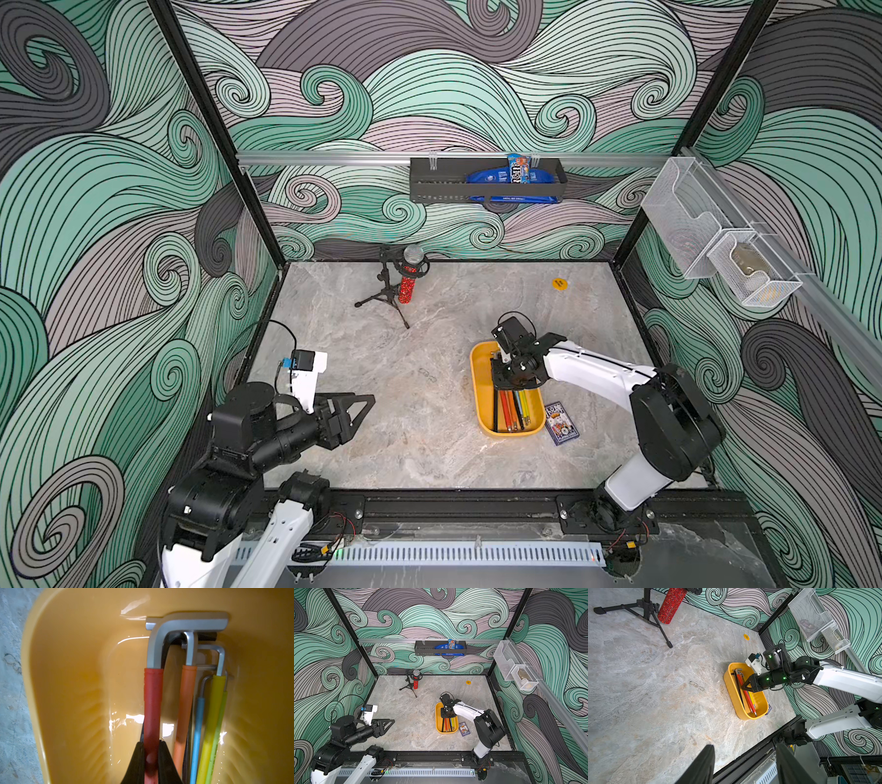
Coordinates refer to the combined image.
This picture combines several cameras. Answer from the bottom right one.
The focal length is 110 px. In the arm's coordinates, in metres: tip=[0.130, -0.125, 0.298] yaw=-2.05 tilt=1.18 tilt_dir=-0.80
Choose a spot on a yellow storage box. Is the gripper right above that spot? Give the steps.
Yellow storage box: pixel (732, 695)
Where the gripper would land: (676, 761)
Gap right in the image ~ 0.138 m
Gap up in the image ~ 0.222 m
Image right, in the arm's axes = (cos(yaw), sin(yaw)) = (cos(-2.05), sin(-2.05)) = (-0.461, -0.887)
Image up, in the arm's axes = (-sin(yaw), cos(yaw)) = (0.887, -0.461)
Move = gap right * image right + gap up * image up = 0.138 * (-0.461, -0.887) + 0.222 * (0.887, -0.461) = (0.133, -0.225) m
Goal = tip + move = (0.130, -0.125) + (0.133, -0.225) = (0.263, -0.350) m
Length of the move = sqrt(0.133**2 + (-0.225)**2) = 0.261 m
Lined up (within 0.02 m)? 0.261 >= 0.02, so no
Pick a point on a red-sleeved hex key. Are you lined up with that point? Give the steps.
Red-sleeved hex key: pixel (747, 695)
Where the gripper would land: (676, 761)
Gap right in the image ~ 0.224 m
Gap up in the image ~ 0.255 m
Image right, in the arm's axes = (cos(yaw), sin(yaw)) = (cos(-2.05), sin(-2.05)) = (-0.461, -0.887)
Image up, in the arm's axes = (-sin(yaw), cos(yaw)) = (0.887, -0.461)
Move = gap right * image right + gap up * image up = 0.224 * (-0.461, -0.887) + 0.255 * (0.887, -0.461) = (0.123, -0.316) m
Goal = tip + move = (0.130, -0.125) + (0.123, -0.316) = (0.253, -0.441) m
Length of the move = sqrt(0.123**2 + (-0.316)**2) = 0.339 m
Lined up (within 0.02 m)? 0.339 >= 0.02, so no
